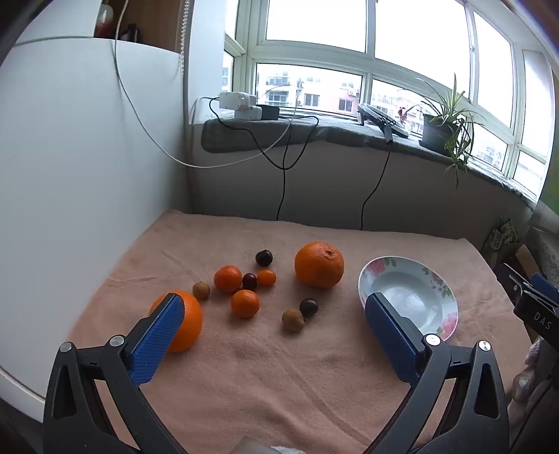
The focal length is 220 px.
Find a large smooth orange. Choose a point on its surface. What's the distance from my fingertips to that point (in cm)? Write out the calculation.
Where the fingertips would meet: pixel (274, 288), depth: about 13.1 cm
Large smooth orange: pixel (319, 262), depth: about 29.1 cm
Ahead = object depth - fingertip depth = 29.1 - 13.1 = 16.0 cm
Right of the fingertips: about 6.1 cm
Down from the fingertips: about 0.7 cm
Straight-line distance = sqrt(ahead^2 + right^2 + down^2) = sqrt(16.0^2 + 6.1^2 + 0.7^2) = 17.1 cm
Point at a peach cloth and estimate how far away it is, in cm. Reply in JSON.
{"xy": [321, 390], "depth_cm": 18.3}
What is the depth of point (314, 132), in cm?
47.6
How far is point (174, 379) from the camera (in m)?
0.180
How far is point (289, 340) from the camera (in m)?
0.239
